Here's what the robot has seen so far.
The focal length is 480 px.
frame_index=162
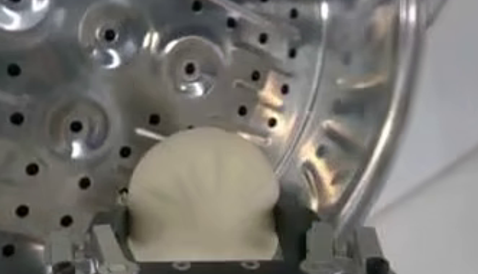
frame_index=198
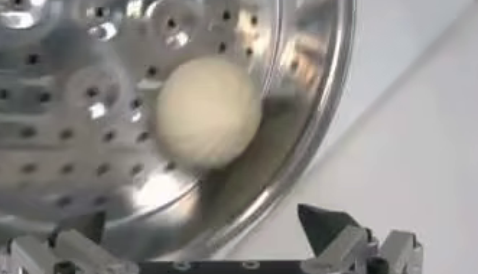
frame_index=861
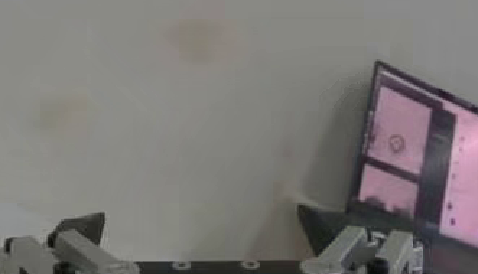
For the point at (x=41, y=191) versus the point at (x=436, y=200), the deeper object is the point at (x=436, y=200).
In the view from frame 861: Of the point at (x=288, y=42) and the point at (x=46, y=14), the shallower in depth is the point at (x=46, y=14).
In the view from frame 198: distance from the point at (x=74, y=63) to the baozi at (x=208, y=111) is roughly 9.2 cm
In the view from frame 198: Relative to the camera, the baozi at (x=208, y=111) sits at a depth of 31.5 cm.
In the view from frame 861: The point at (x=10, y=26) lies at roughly 60.9 cm from the camera.
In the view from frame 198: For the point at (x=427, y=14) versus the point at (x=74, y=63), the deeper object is the point at (x=427, y=14).
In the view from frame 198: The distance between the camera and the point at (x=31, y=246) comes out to 16.2 cm.
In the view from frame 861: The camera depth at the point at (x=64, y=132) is 66.2 cm.
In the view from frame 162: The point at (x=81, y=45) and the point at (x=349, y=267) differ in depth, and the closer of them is the point at (x=349, y=267).
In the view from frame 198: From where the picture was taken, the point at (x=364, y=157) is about 60.7 cm away.
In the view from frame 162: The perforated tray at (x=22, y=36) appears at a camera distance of 22.1 cm.
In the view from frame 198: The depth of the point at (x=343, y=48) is 32.2 cm.
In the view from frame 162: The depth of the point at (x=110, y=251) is 16.2 cm.
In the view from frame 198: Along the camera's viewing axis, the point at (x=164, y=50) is 32.2 cm out.
